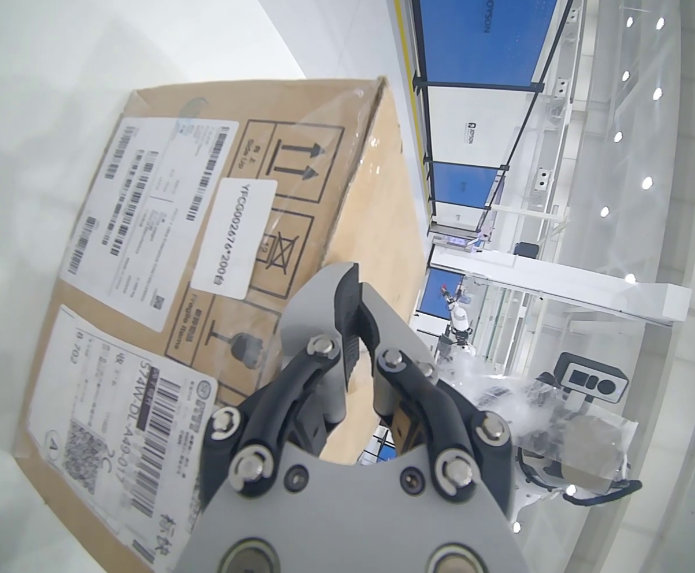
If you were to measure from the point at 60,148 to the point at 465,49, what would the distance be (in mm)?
2909

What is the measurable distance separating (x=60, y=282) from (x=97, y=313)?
1.58 inches

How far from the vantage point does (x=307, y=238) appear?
106mm

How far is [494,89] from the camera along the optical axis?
7.766 feet

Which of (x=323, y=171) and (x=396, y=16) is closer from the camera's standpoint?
(x=323, y=171)

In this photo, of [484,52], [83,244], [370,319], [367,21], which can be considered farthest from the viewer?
[484,52]

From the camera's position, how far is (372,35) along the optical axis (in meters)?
1.645

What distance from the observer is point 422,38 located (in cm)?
213.5

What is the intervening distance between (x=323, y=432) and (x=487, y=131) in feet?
11.804

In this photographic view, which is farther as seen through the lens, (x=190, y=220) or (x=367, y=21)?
(x=367, y=21)

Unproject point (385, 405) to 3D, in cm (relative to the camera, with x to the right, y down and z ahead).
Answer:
(1.2, 3.8, 8.7)

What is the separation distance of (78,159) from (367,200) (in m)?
0.162

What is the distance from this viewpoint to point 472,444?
0.217ft

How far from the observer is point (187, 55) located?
177mm

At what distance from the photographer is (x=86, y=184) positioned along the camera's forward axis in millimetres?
150

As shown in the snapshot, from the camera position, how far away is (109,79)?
14.4 cm

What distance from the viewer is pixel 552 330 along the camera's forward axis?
4597 mm

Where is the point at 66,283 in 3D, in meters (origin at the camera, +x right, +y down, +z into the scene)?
(-0.150, -0.001, 0.141)

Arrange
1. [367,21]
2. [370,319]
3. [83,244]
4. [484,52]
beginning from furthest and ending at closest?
[484,52], [367,21], [83,244], [370,319]

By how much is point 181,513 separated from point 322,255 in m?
0.112

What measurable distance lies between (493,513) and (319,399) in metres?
0.052

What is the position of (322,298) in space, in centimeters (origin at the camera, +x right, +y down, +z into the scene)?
(-0.9, 0.4, 9.8)

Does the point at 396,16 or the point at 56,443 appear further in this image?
the point at 396,16
